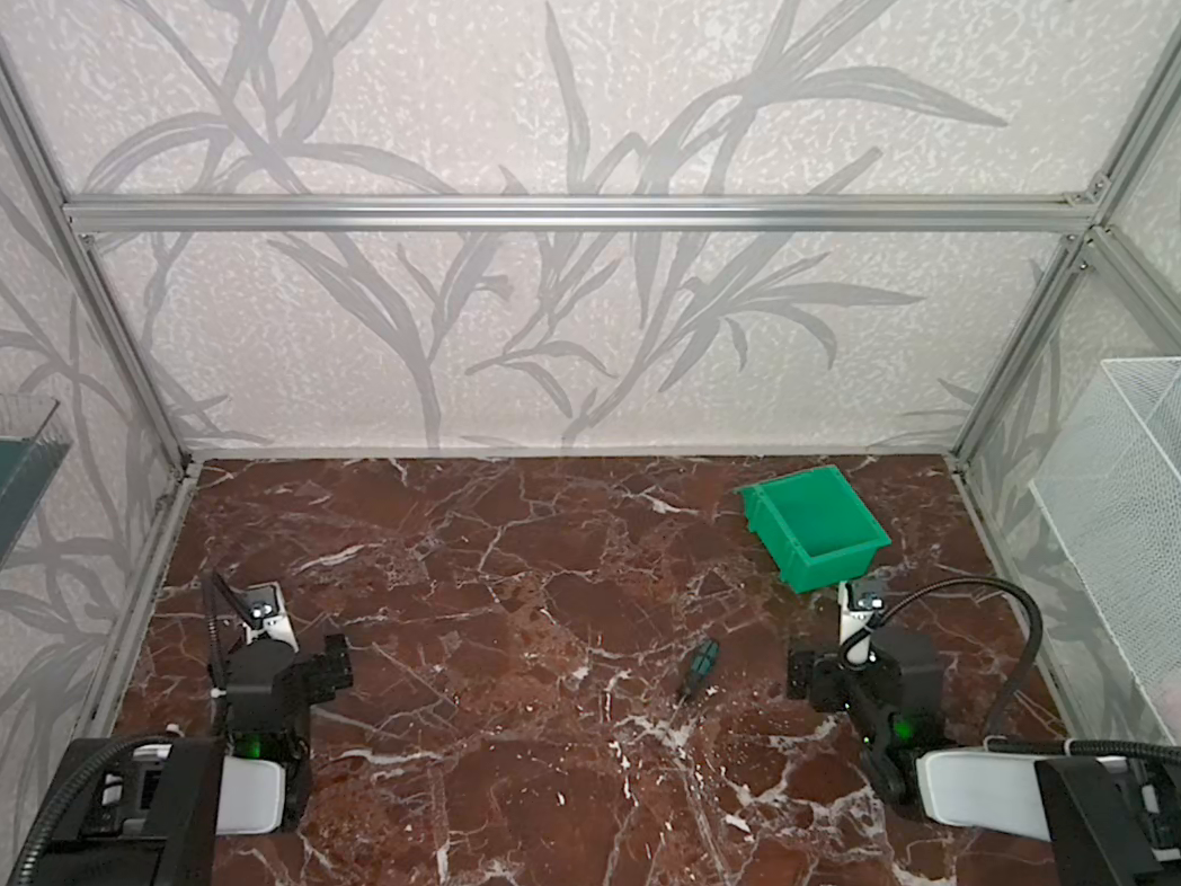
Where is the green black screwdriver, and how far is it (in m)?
(708, 658), 0.997 m
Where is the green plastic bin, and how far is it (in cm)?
(813, 526), 105.2 cm
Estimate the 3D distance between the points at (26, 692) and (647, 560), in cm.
75.7
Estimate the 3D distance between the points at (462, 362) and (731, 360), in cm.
37.8
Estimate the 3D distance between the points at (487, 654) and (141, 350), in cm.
62.1
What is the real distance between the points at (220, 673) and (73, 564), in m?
0.313
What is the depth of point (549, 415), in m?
1.237
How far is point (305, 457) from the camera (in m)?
1.245
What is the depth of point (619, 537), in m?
1.139
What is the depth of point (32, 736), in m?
0.940
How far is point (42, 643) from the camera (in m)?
0.960
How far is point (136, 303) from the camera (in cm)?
107.2
